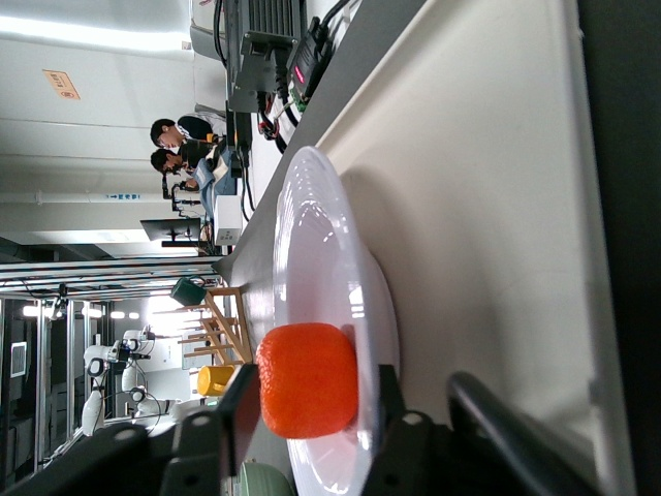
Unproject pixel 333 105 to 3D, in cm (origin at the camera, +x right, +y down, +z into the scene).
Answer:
(-0.1, -10.6, 29.4)

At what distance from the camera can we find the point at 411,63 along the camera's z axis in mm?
173

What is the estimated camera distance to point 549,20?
10.6 centimetres

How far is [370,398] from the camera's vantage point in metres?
0.141

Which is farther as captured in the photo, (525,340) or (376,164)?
(376,164)

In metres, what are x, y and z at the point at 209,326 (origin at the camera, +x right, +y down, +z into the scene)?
(-0.336, 0.206, 1.075)

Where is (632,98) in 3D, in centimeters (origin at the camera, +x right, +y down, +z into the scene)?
(6.7, -3.4, 8.9)

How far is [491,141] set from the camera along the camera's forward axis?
0.425 feet

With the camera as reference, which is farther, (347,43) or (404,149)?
(347,43)

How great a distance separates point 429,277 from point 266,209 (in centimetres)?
46.2

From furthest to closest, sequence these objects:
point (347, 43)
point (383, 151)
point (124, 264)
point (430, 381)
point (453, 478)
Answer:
point (124, 264) → point (347, 43) → point (383, 151) → point (430, 381) → point (453, 478)

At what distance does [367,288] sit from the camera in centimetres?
14.8

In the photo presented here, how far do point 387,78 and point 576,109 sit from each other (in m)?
0.106

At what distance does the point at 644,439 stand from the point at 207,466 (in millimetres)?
98

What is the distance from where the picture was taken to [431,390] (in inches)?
6.57

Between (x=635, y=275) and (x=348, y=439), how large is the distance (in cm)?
19.7

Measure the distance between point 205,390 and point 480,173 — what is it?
890 millimetres

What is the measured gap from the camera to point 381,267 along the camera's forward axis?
0.210 metres

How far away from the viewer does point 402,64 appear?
0.177 meters

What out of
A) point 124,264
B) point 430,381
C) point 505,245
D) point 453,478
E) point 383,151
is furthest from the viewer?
point 124,264

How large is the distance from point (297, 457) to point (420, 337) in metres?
0.163

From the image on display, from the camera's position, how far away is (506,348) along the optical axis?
12.5cm

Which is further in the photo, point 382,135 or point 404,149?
point 382,135
